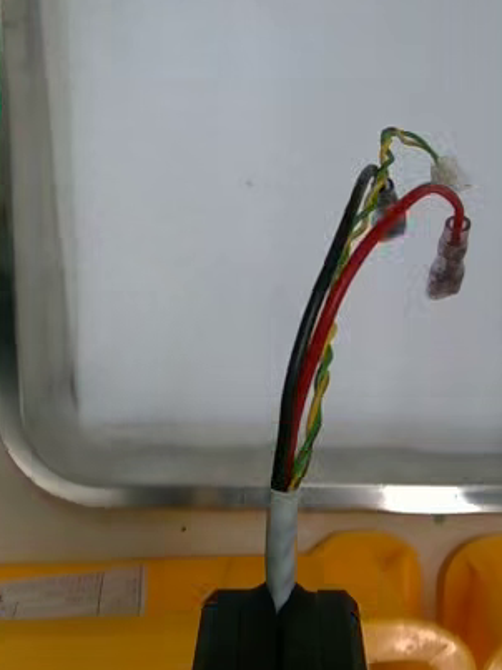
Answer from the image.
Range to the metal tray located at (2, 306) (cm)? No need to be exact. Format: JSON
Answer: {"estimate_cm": 24}
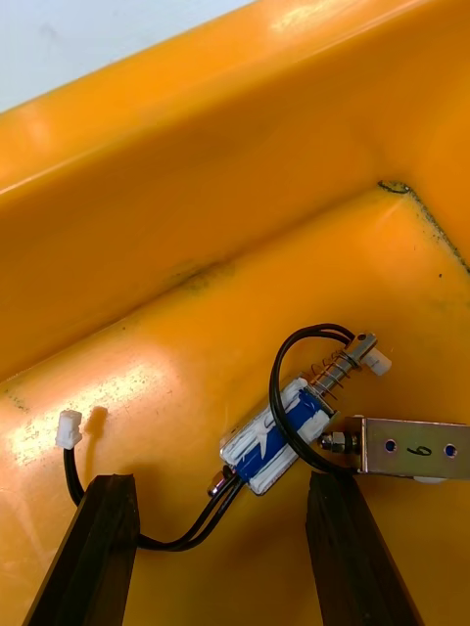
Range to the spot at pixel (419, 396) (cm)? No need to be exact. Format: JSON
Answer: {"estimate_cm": 11}
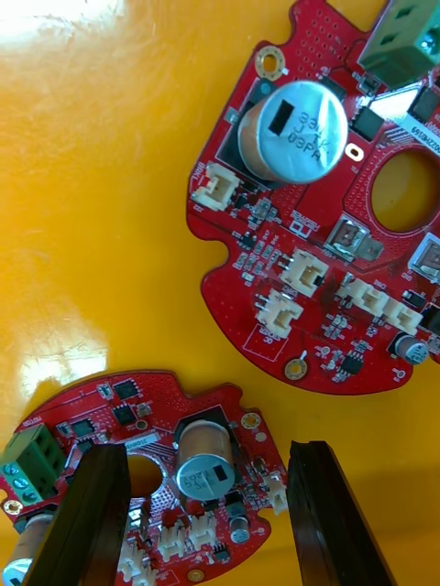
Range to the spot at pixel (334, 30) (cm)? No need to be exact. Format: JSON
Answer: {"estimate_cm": 7}
